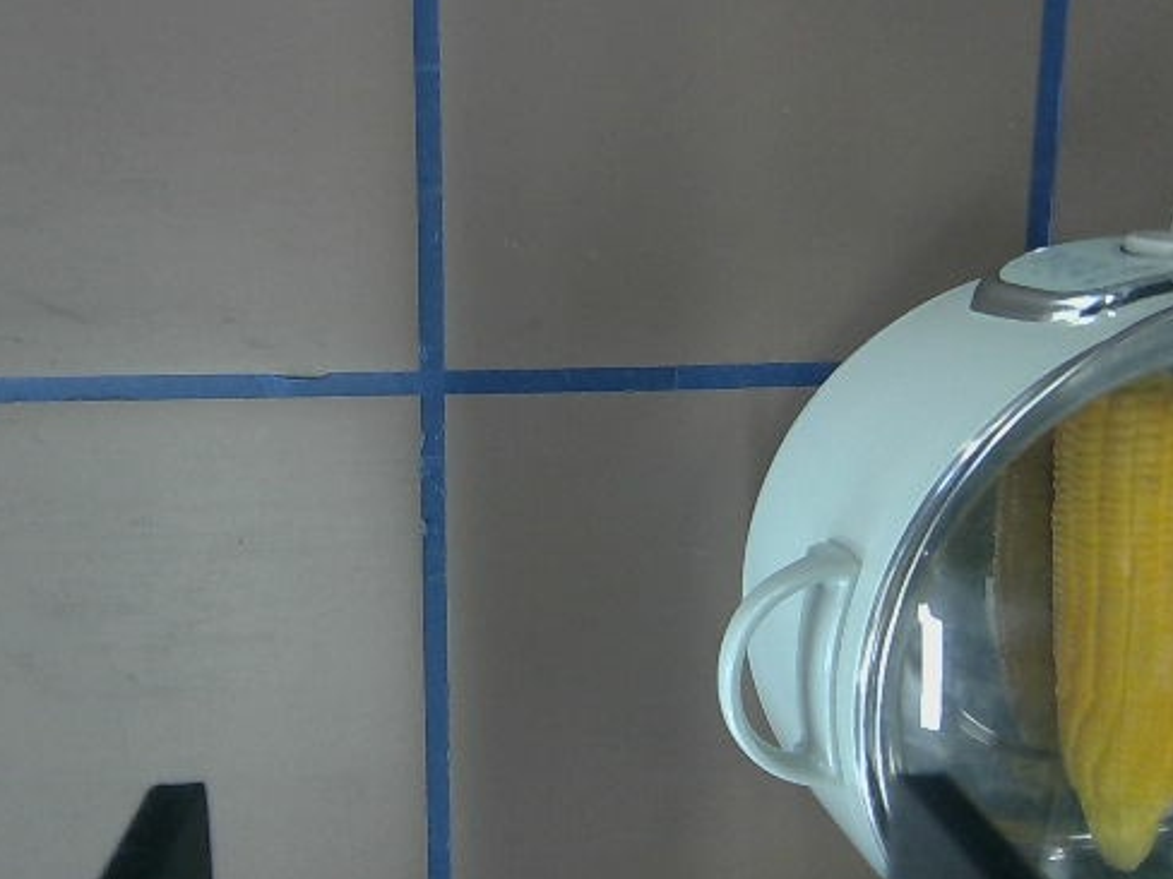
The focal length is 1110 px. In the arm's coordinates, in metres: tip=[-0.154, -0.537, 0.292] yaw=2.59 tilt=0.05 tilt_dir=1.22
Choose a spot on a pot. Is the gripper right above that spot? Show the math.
Pot: pixel (878, 452)
Going straight down, the gripper lands at: (477, 437)
Offset right in the picture ≈ 0.121 m
Offset up in the picture ≈ 0.013 m
Picture right, in the arm's axes = (cos(yaw), sin(yaw)) = (cos(2.59), sin(2.59)) = (-0.852, 0.524)
Picture up, in the arm's axes = (-sin(yaw), cos(yaw)) = (-0.524, -0.852)
Move = offset right · picture right + offset up · picture up = 0.121 · (-0.852, 0.524) + 0.013 · (-0.524, -0.852) = (-0.110, 0.052) m
Target = tip + move = (-0.154, -0.537) + (-0.110, 0.052) = (-0.264, -0.485) m
Distance to move = √((-0.110)² + 0.052²) = 0.122 m
Lined up (within 0.02 m)? 0.122 ≥ 0.02, so no
